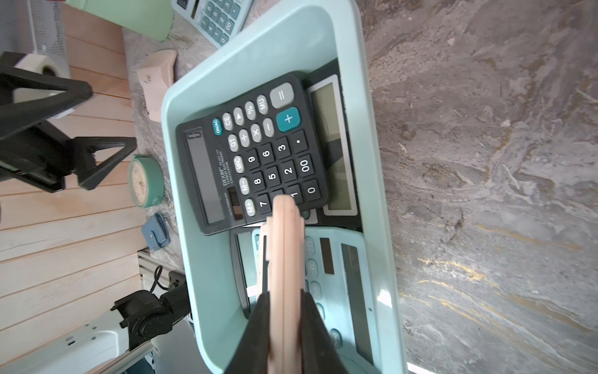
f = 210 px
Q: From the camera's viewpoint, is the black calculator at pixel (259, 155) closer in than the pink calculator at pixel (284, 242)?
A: No
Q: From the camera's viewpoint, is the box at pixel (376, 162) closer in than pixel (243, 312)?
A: Yes
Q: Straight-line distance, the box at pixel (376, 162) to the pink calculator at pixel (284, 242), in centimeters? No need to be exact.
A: 7 centimeters
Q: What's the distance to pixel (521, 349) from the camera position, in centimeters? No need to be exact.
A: 20 centimeters
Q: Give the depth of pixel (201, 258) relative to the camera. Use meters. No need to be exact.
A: 0.24 meters
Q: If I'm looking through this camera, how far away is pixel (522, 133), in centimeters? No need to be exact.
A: 18 centimeters
